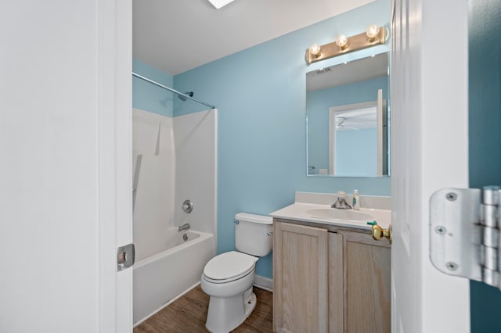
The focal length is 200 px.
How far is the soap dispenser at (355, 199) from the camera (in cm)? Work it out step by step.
Opposite edges: (356, 189), (356, 209)
Physical span: about 15.8 cm
Span in pixels = 209 - 189 = 20 px
Depth = focal length * physical span / span in pixels = 200 * 15.8 / 20 = 158.0 cm
